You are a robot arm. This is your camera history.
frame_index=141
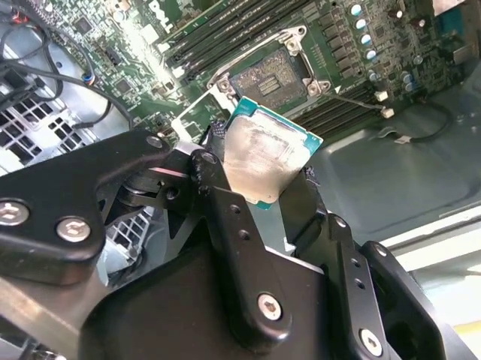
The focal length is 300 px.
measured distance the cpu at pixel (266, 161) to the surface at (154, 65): 19 cm
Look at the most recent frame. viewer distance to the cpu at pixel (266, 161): 15 cm
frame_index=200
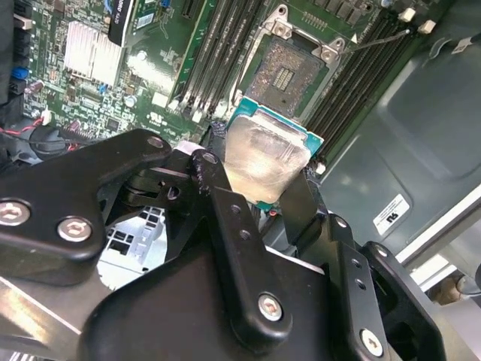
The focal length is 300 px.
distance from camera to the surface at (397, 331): 9 cm
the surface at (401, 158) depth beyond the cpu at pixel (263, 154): 8 cm
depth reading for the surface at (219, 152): 13 cm
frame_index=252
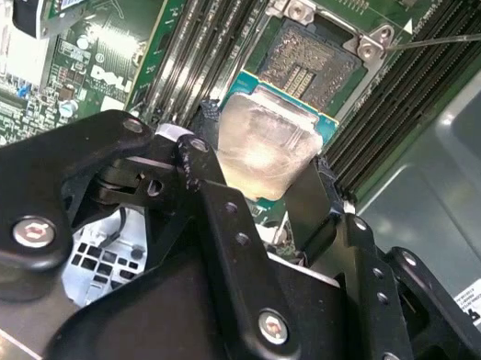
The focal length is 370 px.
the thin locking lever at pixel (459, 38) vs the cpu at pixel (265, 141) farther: the thin locking lever
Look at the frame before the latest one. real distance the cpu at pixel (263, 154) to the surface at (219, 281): 8 cm
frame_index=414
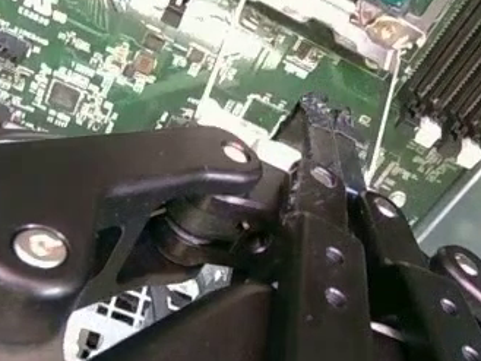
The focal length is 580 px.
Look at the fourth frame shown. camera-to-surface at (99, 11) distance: 21 cm
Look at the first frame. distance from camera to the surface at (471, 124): 24 cm
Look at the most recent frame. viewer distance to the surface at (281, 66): 22 cm
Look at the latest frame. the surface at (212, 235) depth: 11 cm
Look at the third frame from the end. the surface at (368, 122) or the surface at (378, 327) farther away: the surface at (368, 122)
